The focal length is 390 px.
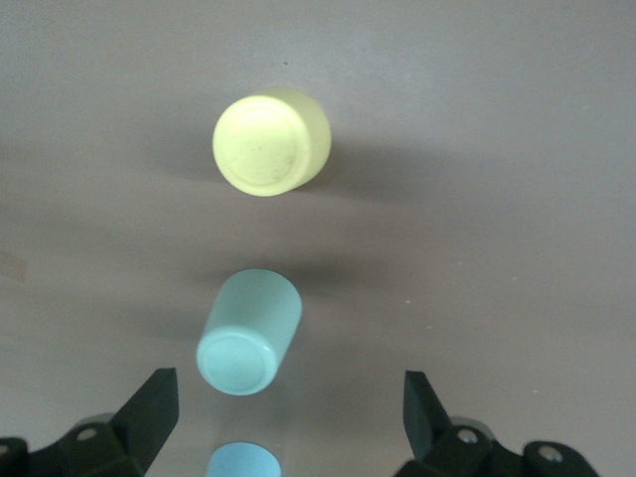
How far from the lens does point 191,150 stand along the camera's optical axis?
0.301 m

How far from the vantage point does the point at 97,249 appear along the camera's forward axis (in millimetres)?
330

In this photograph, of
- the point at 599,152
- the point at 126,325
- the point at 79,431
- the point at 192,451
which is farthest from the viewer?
the point at 192,451

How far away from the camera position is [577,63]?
27.0cm

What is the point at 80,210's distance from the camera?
319 millimetres

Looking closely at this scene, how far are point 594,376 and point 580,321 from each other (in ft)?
0.201

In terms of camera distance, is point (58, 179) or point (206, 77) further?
point (58, 179)

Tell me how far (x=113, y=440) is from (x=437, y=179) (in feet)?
0.870

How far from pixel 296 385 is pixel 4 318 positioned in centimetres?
28.0

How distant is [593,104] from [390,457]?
363 millimetres

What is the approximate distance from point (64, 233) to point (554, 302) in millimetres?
425

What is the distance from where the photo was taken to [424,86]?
27.9 cm

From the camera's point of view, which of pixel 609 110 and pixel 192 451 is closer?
pixel 609 110

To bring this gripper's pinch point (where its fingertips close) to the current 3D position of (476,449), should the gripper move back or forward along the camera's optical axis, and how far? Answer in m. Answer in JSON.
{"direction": "back", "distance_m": 0.065}

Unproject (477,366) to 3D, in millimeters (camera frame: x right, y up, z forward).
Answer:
(144, -116, 351)

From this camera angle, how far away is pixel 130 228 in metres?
0.323

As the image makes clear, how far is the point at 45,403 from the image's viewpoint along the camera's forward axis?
38.6 cm

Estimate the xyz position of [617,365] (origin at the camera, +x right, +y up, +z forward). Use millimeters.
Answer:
(269, -113, 344)

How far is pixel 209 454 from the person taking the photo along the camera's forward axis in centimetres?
39.9

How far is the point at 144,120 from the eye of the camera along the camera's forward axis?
0.295 metres

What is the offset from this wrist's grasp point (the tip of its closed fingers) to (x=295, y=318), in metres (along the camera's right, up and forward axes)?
(-0.010, -0.005, 0.156)

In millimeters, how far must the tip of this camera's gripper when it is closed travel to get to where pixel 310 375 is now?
209

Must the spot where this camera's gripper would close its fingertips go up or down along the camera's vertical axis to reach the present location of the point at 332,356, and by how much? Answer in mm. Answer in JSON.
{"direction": "down", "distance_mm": 47}

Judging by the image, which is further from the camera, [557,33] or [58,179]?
[58,179]

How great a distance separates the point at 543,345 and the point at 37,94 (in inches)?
18.37

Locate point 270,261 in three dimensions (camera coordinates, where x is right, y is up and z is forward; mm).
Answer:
(-42, -19, 328)

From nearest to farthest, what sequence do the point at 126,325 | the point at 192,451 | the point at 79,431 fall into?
the point at 79,431, the point at 126,325, the point at 192,451
